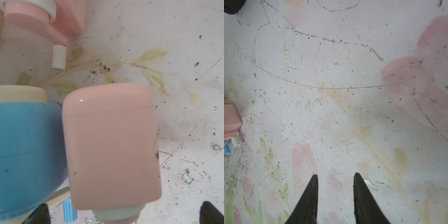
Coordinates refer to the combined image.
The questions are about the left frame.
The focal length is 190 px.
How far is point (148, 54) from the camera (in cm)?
18.4
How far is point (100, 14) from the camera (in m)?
0.186
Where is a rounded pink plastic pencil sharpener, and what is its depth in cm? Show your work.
Position in the image: (110, 144)
Edge pixels: (105, 84), (120, 222)
Size in the image = √((120 − 105)² + (222 − 84)²) = 139 px
Real size ≈ 7.2 cm
Distance from the camera = focal length × real size / size in the image = 190 × 7.2 / 139 = 9.8 cm
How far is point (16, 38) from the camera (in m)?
0.185
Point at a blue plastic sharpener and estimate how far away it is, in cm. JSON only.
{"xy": [4, 153], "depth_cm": 9.9}
